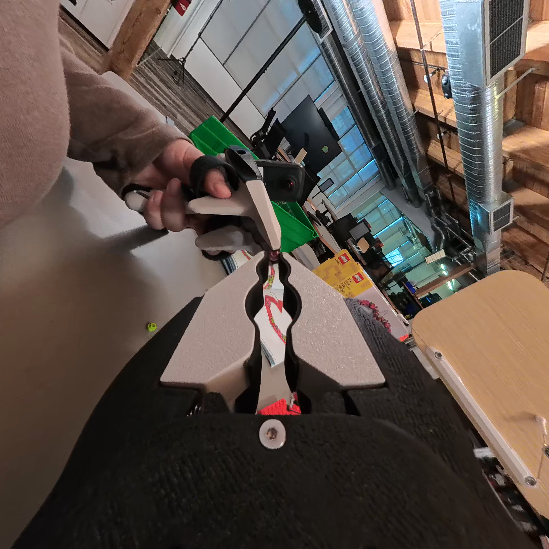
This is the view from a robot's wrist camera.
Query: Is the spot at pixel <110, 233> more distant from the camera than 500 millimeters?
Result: No.
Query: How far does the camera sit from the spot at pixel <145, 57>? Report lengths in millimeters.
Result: Roughly 3705 millimeters from the viewpoint.
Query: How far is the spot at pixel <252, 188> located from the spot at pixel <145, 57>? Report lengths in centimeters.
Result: Close to 534.0 centimeters.
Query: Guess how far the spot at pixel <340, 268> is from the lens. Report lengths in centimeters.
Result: Approximately 53.6 centimeters.
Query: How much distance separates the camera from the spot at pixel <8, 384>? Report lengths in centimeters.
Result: Roughly 12.5 centimeters from the viewpoint.
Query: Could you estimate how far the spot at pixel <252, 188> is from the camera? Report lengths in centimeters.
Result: 17.4 centimeters or so.
